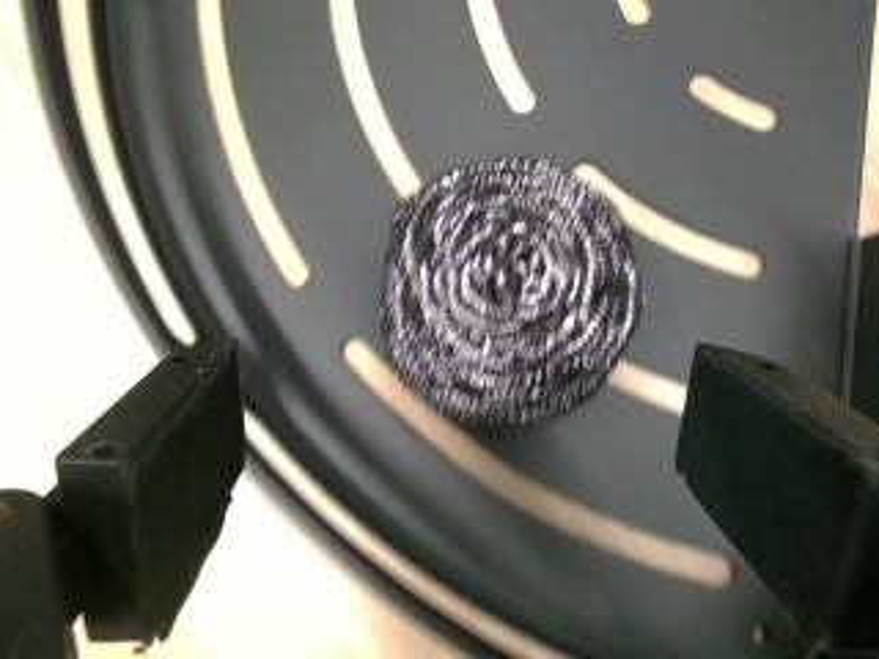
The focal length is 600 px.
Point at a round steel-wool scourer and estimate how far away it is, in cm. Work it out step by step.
Pixel: (512, 306)
Edges: (473, 166), (542, 418)
Span in the image = √((542 - 473)² + (418 - 166)²) = 261 px
Actual span ≈ 5.8 cm
Depth = focal length · actual span / span in the image = 600 · 5.8 / 261 = 13.3 cm
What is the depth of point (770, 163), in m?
0.163
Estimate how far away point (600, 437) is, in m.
0.161
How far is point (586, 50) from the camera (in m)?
0.169
